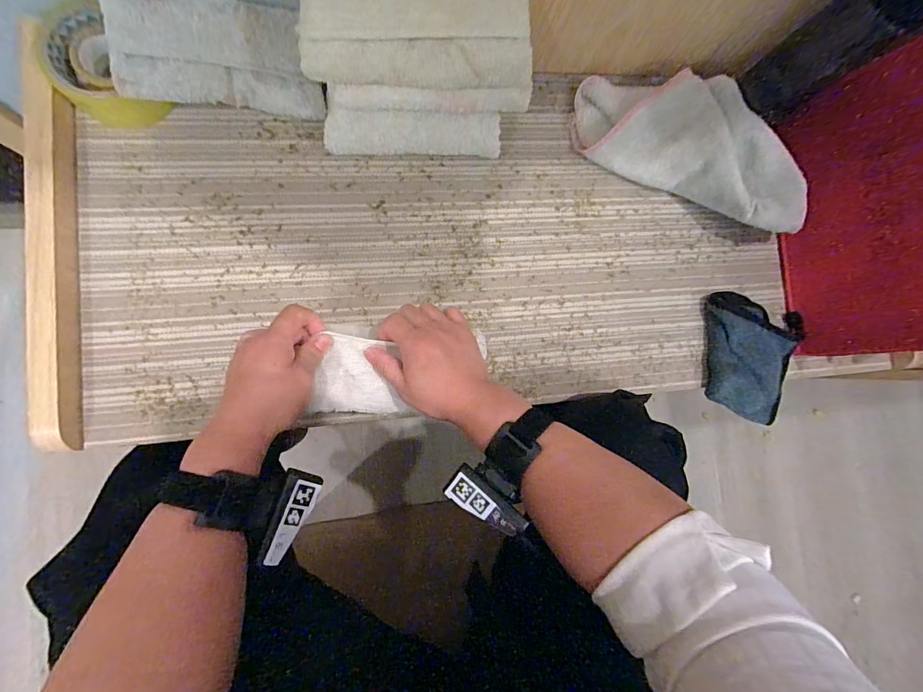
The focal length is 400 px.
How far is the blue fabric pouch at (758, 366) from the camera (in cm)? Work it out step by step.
Edges: (749, 298), (749, 421)
Real size ≈ 15.1 cm
Size in the image = 421 - 298 = 123 px
Distance = focal length × real size / size in the image = 400 × 15.1 / 123 = 49.1 cm
